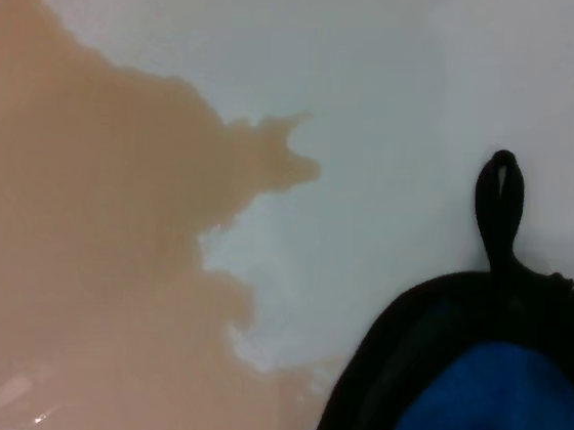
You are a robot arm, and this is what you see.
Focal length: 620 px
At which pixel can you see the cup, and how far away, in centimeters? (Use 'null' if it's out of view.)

null

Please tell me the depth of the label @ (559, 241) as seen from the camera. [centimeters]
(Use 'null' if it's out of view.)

null

